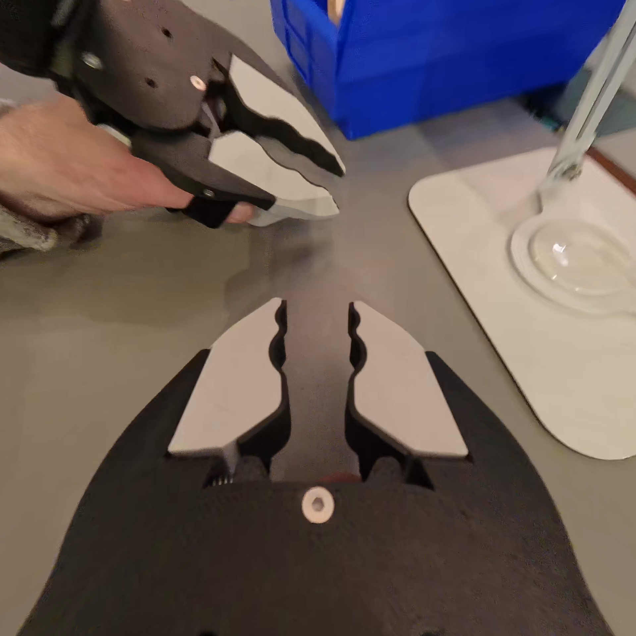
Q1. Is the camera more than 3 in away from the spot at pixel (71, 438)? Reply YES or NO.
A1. YES

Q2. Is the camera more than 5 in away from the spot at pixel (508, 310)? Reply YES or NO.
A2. YES

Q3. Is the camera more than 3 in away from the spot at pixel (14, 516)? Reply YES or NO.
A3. YES

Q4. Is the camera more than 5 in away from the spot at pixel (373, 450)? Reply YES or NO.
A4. NO

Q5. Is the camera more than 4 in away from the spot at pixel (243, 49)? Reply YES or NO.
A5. YES

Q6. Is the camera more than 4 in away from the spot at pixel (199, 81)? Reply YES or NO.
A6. YES

